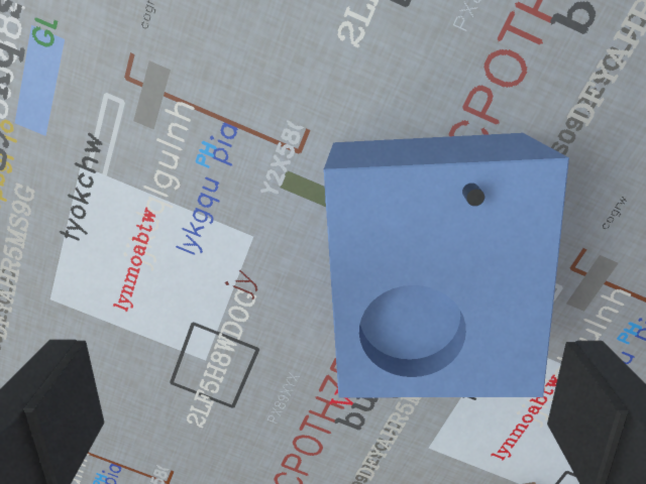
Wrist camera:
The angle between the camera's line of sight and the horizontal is 68°.
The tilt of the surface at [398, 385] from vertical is 90°.
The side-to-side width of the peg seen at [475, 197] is 0.5 centimeters.
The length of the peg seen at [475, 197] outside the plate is 0.7 centimeters.
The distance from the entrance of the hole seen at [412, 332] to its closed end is 1.1 centimeters.
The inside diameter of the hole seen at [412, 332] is 3.5 centimeters.
